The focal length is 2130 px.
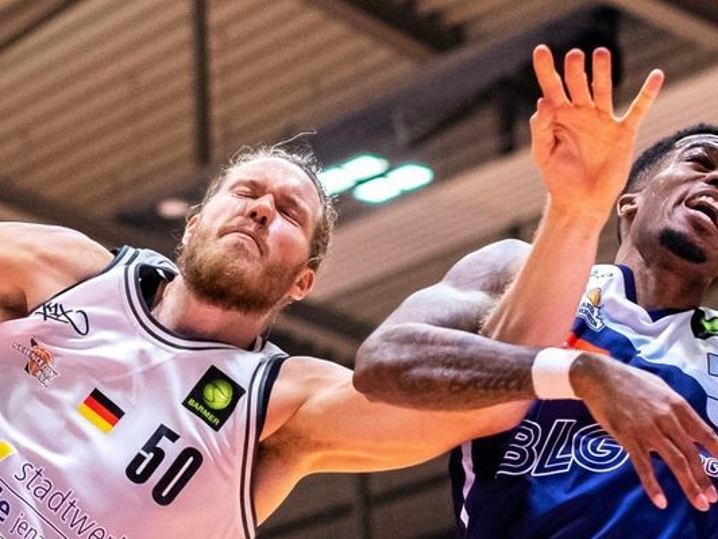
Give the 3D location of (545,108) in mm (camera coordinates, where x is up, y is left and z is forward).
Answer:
(335, -389, 4479)

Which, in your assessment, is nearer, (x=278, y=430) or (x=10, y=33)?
(x=278, y=430)

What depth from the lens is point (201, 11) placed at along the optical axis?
44.1ft

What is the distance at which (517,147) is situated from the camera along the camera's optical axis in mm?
13669

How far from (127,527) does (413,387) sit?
76cm

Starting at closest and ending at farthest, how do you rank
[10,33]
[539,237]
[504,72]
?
1. [539,237]
2. [504,72]
3. [10,33]

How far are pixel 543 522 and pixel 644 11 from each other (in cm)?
712

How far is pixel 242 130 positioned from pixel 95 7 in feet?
5.29

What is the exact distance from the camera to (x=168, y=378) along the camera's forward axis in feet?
16.0

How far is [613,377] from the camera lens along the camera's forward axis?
4.13m

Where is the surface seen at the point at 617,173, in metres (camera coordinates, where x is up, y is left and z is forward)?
(0.20, -0.53, 4.47)

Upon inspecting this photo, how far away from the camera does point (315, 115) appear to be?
13477 mm

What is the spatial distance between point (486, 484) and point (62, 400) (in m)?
0.98

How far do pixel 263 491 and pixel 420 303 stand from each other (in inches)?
24.3

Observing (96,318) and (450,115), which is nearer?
(96,318)

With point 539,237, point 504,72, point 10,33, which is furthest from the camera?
point 10,33

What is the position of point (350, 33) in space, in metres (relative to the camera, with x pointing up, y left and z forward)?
(1.65, 0.06, 14.87)

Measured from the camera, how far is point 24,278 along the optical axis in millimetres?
5032

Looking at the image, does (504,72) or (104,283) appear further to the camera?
(504,72)

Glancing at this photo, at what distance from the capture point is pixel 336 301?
58.2ft

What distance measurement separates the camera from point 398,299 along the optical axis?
58.7ft

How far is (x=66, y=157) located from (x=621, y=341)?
1169 cm

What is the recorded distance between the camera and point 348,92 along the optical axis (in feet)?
49.9
